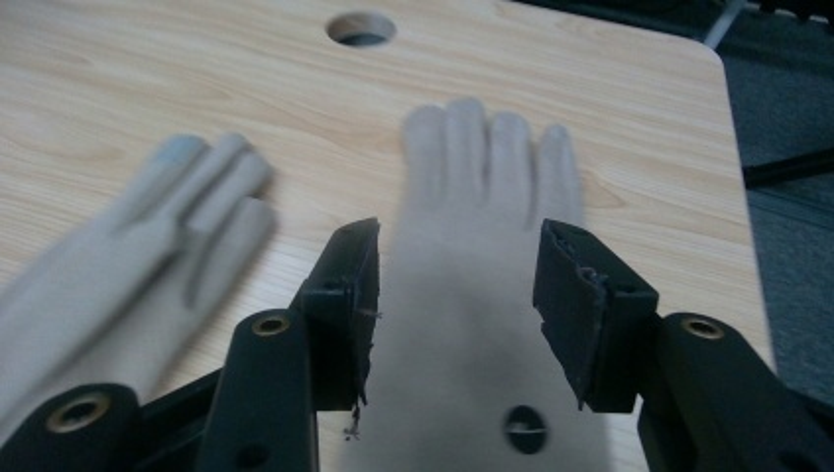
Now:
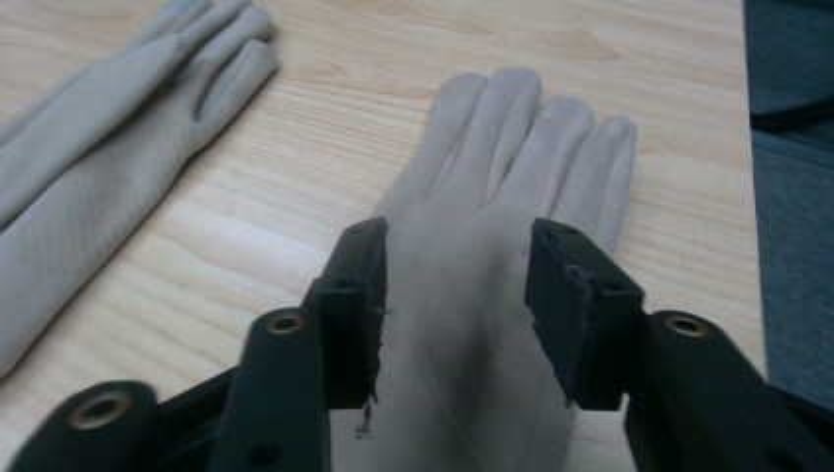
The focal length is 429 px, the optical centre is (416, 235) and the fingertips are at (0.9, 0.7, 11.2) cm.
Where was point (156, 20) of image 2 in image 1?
[145, 178]
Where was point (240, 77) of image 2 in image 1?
[236, 246]
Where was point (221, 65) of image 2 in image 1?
[216, 232]
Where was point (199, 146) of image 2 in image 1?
[193, 330]
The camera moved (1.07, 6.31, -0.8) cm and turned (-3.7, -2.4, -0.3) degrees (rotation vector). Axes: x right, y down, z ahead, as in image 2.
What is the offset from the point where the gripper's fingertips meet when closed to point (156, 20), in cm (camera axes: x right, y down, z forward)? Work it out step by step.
Same point in image 1: (145, 178)
Lens distortion: small
Corrected for the turn = (145, 178) rotated by (3.7, 2.4, 0.3) degrees = (167, 150)
Shift in y = 150 - 20 = 130 px
Pixels from centre = 150 - 235 = -85 px
Depth = (focal length * move down - pixels from centre * move ahead) / shift = (429 * 6.31 - (-85) * (-0.8)) / 130 = (2706.99 - 68) / 130 = 2638.99 / 130 = 20.3 cm
Right of the camera ≈ -12.4 cm
Down from the camera ≈ -10.3 cm
From the fingertips = (right, down, depth) - fingertips = (-12.4, -10.3, 20.3) - (0.9, 0.7, 11.2) = (-13.3, -11.0, 9.1) cm
Between the fingers? no
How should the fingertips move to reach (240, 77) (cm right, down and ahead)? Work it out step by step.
Same point in image 1: (236, 246)
Lens distortion: small
Corrected for the turn = (236, 246) rotated by (3.7, 2.4, 0.3) degrees = (257, 217)
Shift in y = 217 - 77 = 140 px
Pixels from centre = 217 - 235 = -18 px
Depth = (focal length * move down - pixels from centre * move ahead) / shift = (429 * 6.31 - (-18) * (-0.8)) / 140 = (2706.99 - 14.4) / 140 = 2692.59 / 140 = 19.2 cm
Right of the camera = (x - centre x) * depth / focal length = (240 - 416) * 19.2 / 429 = -7.9 cm
Down from the camera = (y - centre y) * depth / focal length = (77 - 235) * 19.2 / 429 = -7.1 cm
From the fingertips = (right, down, depth) - fingertips = (-7.9, -7.1, 19.2) - (0.9, 0.7, 11.2) = (-8.8, -7.8, 8.0) cm
Between the fingers? no
